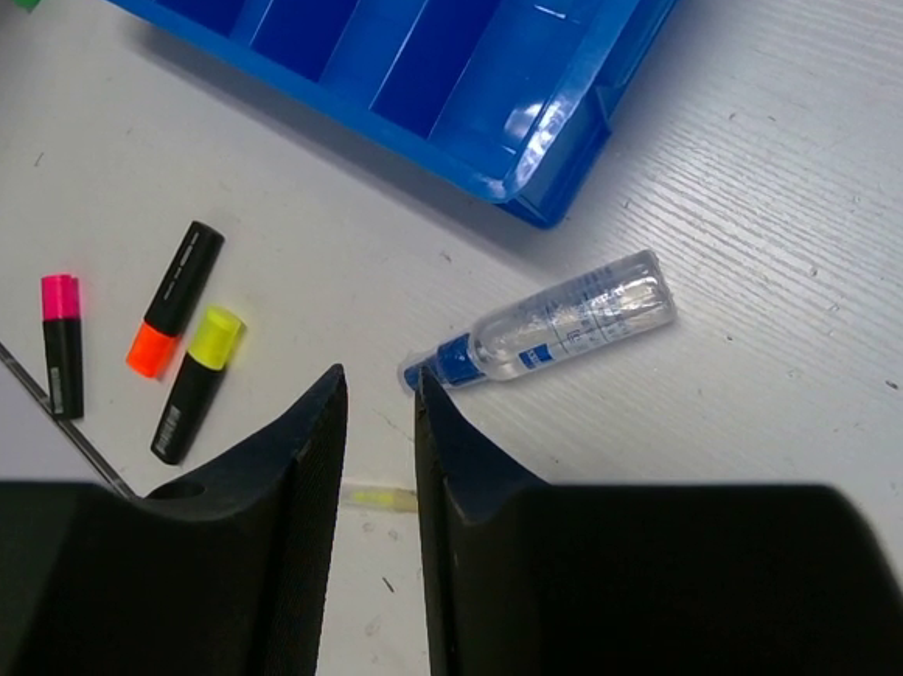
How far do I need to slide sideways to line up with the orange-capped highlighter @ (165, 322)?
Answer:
Left 14.8 cm.
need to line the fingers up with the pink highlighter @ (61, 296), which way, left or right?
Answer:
Left.
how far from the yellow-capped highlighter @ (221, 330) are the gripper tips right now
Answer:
Approximately 24.3 cm.
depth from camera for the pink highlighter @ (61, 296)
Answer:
Approximately 43.6 cm.
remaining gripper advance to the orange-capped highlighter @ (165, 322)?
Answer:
Approximately 15.7 cm.
